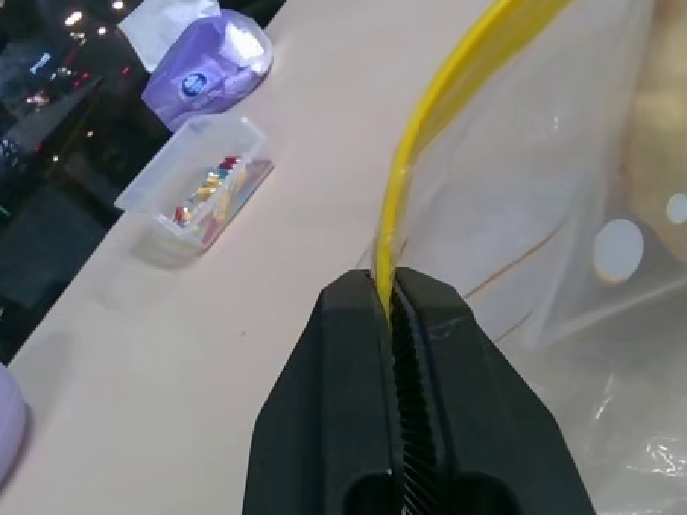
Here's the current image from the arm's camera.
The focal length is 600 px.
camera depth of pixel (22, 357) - 19.6in
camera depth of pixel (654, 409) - 6.7in
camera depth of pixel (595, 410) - 7.0in
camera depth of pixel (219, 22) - 20.8in
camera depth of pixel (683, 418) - 6.5in
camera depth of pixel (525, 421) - 2.6in
